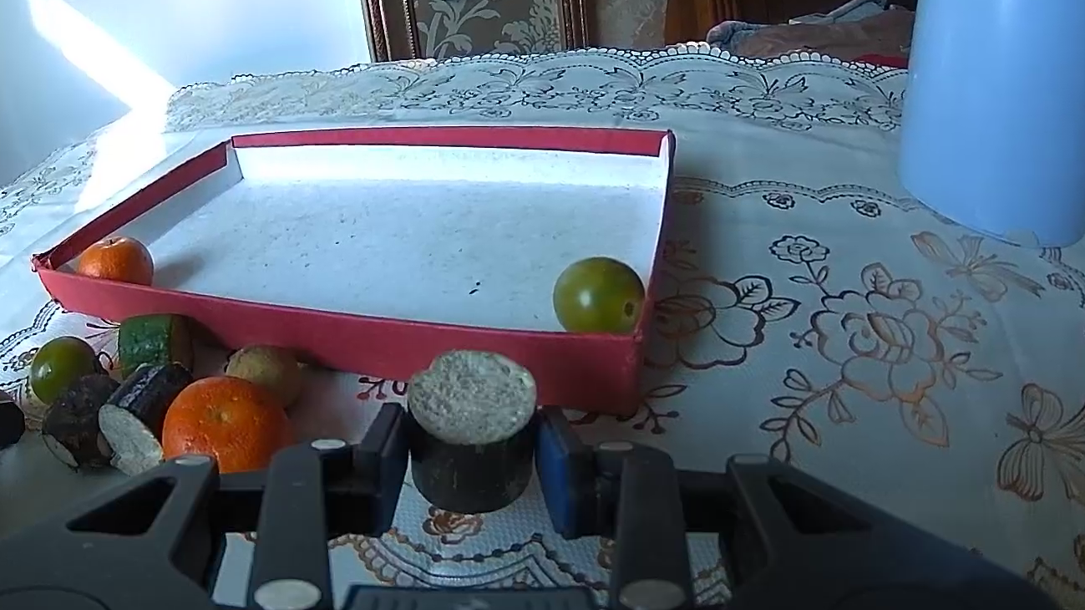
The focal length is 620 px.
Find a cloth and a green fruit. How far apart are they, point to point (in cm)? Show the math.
Cloth: at (969, 383), depth ~ 17.6 cm
Green fruit: at (597, 292), depth ~ 21.9 cm
Offset across the image ~ 14.8 cm
Depth offset = 21.9 - 17.6 = 4.3 cm
Straight-line distance = sqrt(offset across the image**2 + depth offset**2) = sqrt(14.8**2 + 4.3**2) = 15.4 cm
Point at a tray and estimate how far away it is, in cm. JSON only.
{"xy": [370, 251], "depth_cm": 31.9}
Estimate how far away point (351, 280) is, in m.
0.299
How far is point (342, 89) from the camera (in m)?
0.663
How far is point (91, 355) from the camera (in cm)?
23.8
